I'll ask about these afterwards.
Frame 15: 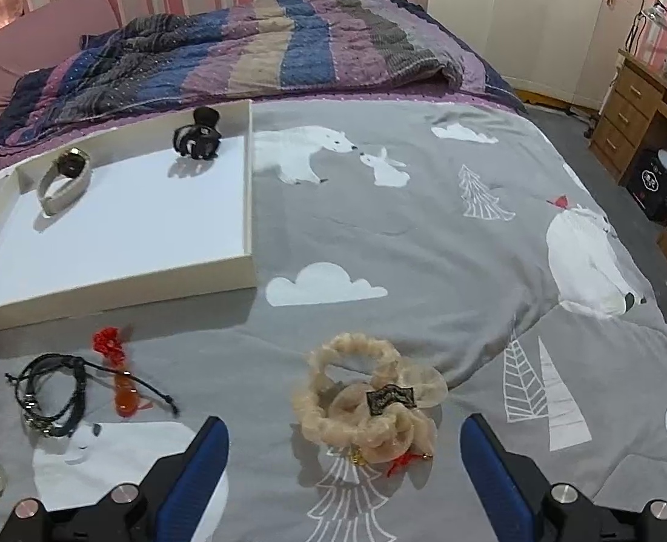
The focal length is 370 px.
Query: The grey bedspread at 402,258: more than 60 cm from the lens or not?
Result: no
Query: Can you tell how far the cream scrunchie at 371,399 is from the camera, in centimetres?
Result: 19 cm
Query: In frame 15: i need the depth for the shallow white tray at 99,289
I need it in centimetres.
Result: 22 cm
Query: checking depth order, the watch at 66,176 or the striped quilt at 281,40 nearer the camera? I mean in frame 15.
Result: the watch
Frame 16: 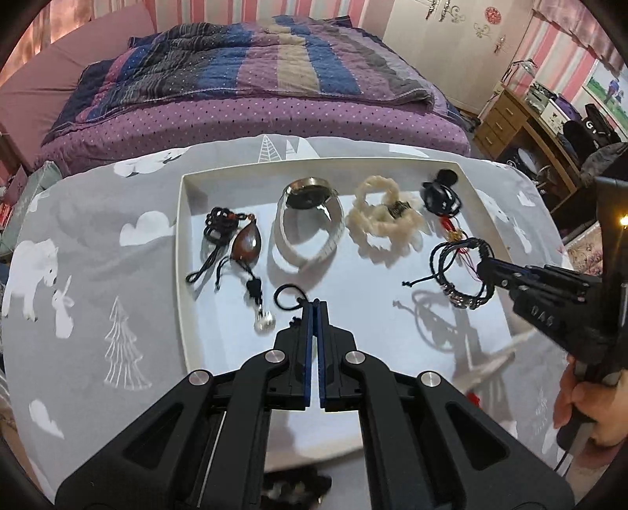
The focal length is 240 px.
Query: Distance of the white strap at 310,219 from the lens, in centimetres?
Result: 23 cm
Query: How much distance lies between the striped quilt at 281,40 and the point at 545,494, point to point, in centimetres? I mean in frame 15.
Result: 157 cm
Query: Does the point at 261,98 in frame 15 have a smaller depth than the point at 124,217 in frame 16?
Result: no
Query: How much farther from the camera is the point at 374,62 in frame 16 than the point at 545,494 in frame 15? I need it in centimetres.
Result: 95 cm
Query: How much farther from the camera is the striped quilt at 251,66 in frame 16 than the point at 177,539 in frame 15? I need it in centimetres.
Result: 74 cm
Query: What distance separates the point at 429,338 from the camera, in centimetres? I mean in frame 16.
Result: 19 cm
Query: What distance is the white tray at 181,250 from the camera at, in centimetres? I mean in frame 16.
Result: 17 cm
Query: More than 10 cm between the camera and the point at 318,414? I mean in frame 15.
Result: yes
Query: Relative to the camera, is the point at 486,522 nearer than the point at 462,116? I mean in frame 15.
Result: yes
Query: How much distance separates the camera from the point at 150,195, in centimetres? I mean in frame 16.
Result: 21 cm
